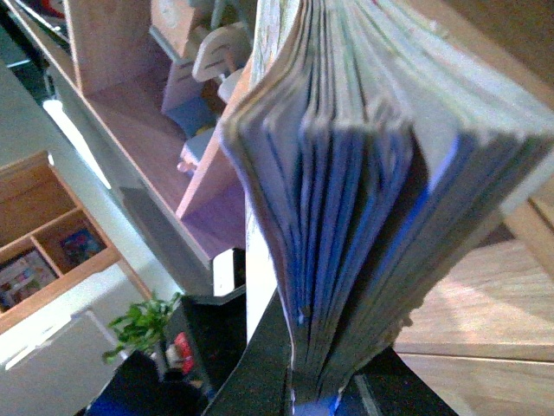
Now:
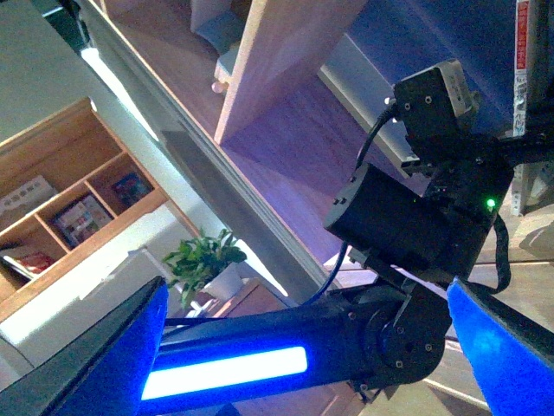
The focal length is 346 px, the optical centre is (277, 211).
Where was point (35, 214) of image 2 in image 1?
out of view
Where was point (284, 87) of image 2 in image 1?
hidden
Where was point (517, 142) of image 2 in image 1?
moved
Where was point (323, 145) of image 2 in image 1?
hidden
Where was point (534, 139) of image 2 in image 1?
moved
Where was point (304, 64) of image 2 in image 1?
hidden
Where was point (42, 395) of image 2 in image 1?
on the gripper
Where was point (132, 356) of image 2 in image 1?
on the gripper
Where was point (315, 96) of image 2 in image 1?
hidden
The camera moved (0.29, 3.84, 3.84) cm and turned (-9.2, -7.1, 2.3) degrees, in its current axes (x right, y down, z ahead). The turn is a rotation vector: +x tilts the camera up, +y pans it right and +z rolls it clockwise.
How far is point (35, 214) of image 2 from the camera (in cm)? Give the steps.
Match in image 1: out of view, so can't triangulate
Depth ≈ 152.1 cm
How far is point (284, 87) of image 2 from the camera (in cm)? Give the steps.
Match in image 1: hidden, so can't triangulate
Depth ≈ 65.9 cm
